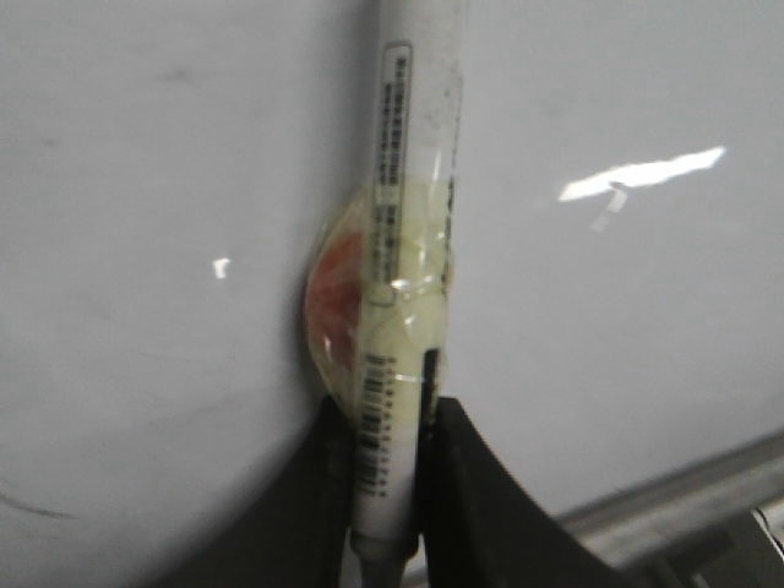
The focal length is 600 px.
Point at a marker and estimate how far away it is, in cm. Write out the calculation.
Pixel: (401, 330)
Opposite edges: (362, 290), (446, 296)
Size in pixels = √((446 - 362)² + (296 - 290)²) = 84 px
Actual size ≈ 1.5 cm
Distance = focal length × actual size / size in pixels = 600 × 1.5 / 84 = 10.7 cm
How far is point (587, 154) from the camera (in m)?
0.151
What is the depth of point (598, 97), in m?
0.149
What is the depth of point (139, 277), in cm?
11.9
